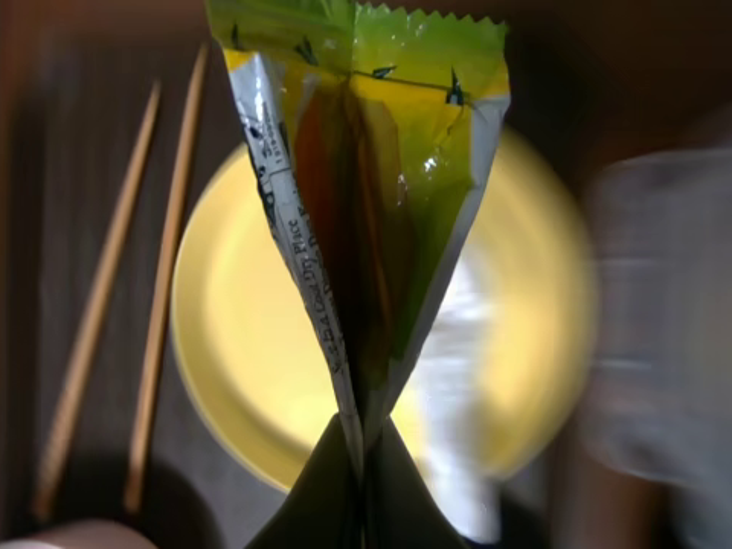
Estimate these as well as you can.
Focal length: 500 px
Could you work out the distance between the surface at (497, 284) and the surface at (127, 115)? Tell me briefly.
Measured in 3D, the distance from the surface at (497, 284) to the surface at (127, 115) is 204 mm.

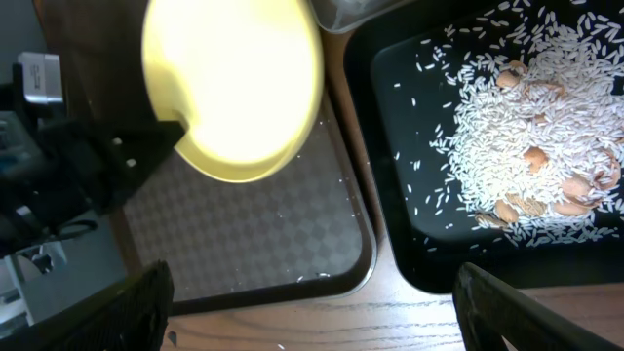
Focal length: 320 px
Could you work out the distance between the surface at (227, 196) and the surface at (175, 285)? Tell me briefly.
Measured in 3D, the distance from the surface at (227, 196) to the surface at (175, 285) is 133 mm.

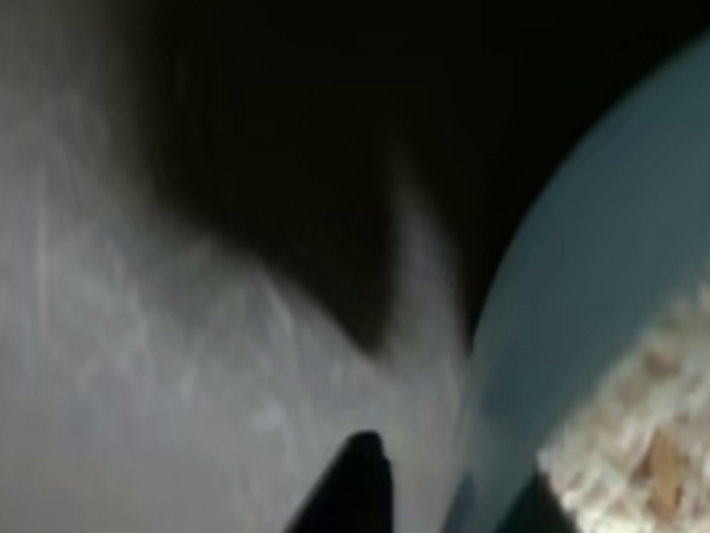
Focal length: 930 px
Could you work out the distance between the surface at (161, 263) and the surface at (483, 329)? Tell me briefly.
Measured in 3D, the distance from the surface at (161, 263) to the surface at (483, 329) is 38 mm.

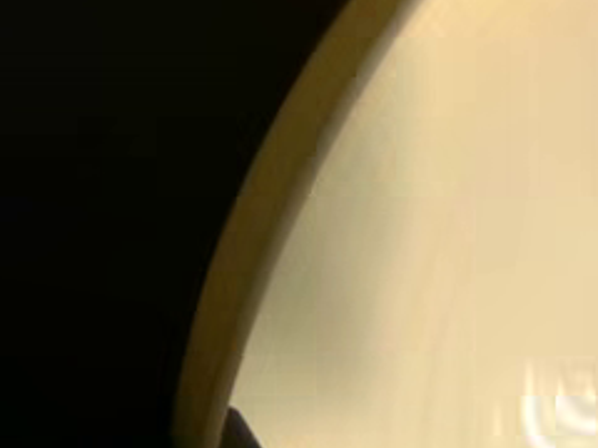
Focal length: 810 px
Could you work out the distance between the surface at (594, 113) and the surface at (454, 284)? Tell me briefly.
Measured in 3D, the distance from the surface at (594, 113) to the surface at (454, 284) is 34 mm.

